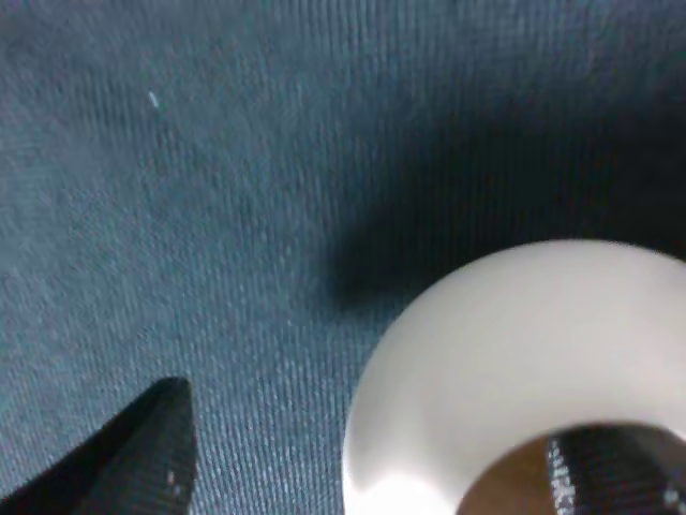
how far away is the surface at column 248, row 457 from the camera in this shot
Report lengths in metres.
around 0.180 metres
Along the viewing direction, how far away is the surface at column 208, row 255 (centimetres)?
around 15.8 centimetres
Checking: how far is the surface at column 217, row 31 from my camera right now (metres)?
around 0.137 metres
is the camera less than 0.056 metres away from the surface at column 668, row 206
no
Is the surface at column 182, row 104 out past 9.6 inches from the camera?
no
